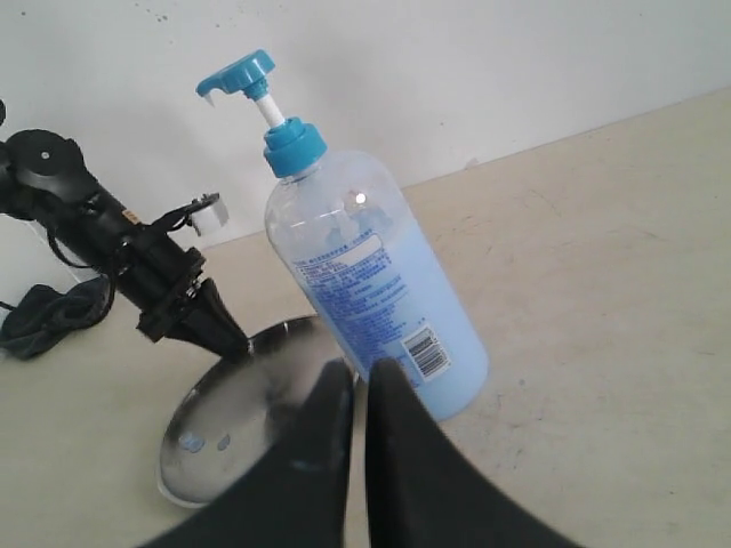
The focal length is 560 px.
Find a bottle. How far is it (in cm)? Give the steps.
Location: (366, 275)
Edges: (239, 61), (456, 413)
Span in pixels = sqrt((456 - 239)**2 + (413 - 61)**2) = 414 px
Real span ~ 25.8 cm
Depth = focal length * real span / span in pixels = 560 * 25.8 / 414 = 34.9 cm
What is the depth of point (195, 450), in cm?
49.5
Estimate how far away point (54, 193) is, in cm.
46.9
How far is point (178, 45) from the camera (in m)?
0.725
